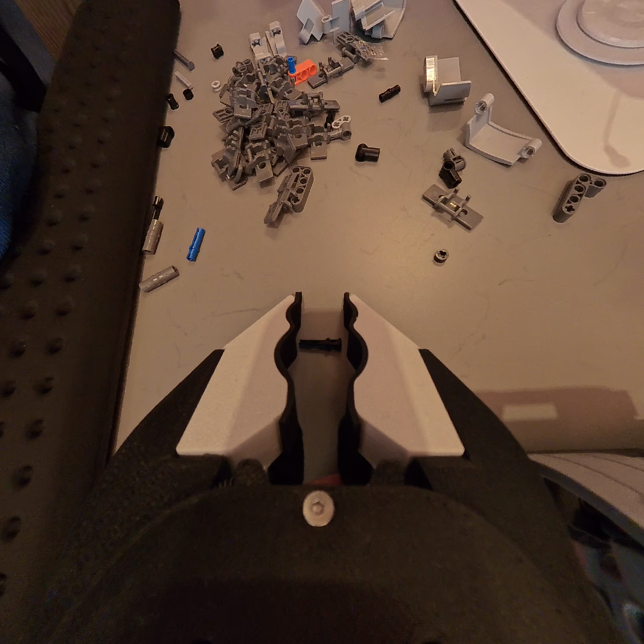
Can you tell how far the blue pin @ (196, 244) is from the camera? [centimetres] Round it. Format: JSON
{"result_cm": 18}
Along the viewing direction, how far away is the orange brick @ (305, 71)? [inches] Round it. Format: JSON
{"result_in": 9}
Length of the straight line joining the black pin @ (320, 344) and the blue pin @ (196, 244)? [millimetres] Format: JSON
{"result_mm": 110}
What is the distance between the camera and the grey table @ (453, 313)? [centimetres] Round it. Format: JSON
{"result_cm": 15}
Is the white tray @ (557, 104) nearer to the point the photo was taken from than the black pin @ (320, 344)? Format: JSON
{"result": false}
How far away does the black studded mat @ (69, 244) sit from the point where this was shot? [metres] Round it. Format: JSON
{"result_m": 0.17}
